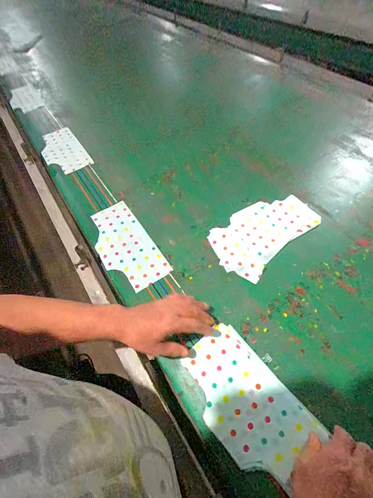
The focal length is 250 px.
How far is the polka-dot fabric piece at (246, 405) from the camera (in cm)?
45.7
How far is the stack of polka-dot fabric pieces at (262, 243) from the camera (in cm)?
65.1
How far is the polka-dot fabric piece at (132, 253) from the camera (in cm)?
66.0
